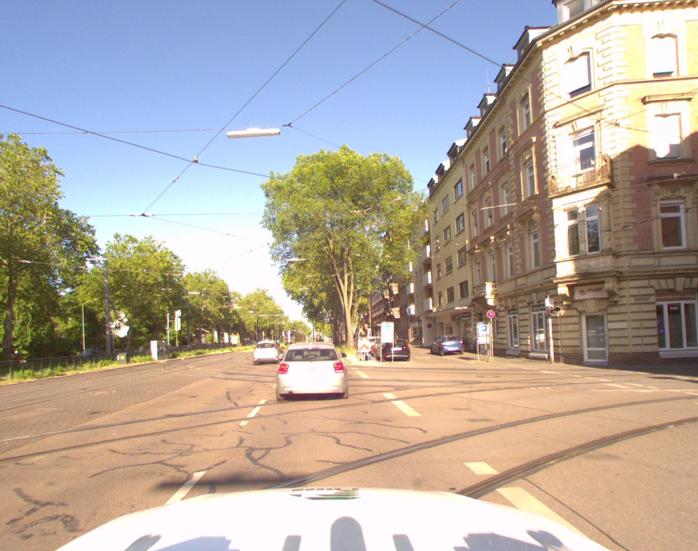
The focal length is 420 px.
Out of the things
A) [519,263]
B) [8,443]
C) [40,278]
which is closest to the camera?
[8,443]

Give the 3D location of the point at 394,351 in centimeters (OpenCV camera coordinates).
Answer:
(264, 462, 2526)

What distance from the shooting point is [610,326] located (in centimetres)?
1927

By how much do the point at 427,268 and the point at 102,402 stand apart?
4227cm

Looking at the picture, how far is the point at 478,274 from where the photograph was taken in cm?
3265

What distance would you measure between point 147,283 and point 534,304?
50386mm

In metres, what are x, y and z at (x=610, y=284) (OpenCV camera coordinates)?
(10.95, 0.46, 18.65)

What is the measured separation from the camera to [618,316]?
62.8ft

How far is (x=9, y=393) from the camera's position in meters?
12.9

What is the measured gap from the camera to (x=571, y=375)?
1453 centimetres

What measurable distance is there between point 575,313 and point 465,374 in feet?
26.6

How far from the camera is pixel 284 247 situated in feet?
121

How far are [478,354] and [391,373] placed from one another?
49.8 feet

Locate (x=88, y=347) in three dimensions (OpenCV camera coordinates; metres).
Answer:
(-43.79, 11.78, 66.22)

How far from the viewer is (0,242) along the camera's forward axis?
34.7m

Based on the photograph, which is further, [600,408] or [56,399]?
[56,399]

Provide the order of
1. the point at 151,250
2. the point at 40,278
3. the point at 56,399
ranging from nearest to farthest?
1. the point at 56,399
2. the point at 40,278
3. the point at 151,250

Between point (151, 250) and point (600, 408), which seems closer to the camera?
point (600, 408)

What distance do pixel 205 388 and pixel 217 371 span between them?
6.97 meters

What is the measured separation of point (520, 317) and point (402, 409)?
18.6m

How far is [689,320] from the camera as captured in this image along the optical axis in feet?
63.3

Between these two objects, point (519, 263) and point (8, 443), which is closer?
point (8, 443)

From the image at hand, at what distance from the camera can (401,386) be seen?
1214cm
